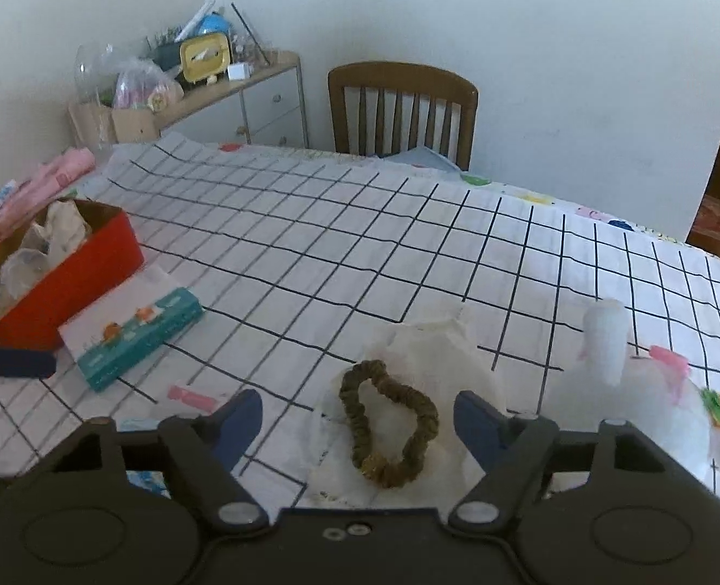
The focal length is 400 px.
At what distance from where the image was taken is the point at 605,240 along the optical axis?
375mm

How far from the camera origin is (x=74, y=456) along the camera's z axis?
6.6cm

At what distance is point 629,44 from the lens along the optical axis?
0.709 metres

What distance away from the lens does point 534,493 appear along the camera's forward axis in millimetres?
62

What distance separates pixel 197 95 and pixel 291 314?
2.664ft

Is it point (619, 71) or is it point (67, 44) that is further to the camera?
point (619, 71)

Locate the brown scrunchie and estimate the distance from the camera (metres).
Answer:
(387, 424), 0.222 metres

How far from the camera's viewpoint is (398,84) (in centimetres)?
96.9

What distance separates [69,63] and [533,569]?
1172 millimetres

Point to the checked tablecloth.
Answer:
(368,237)

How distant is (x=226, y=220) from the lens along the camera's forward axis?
430 mm

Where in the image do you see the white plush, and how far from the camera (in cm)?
(650, 410), 14.1 cm

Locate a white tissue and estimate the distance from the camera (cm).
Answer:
[439, 351], 24.1 cm

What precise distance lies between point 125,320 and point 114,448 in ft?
0.844

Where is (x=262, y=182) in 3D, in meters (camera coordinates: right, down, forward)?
(-0.123, -0.139, 0.490)

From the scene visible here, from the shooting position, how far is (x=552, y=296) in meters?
0.318

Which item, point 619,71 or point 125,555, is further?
point 619,71

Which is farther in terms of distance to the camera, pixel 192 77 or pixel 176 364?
pixel 192 77

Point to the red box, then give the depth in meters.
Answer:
(65,281), 0.292 meters

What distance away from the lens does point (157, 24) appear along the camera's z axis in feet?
2.959

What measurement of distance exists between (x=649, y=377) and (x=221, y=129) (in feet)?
3.167

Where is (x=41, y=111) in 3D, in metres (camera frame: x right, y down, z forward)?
(-0.768, -0.445, 0.673)
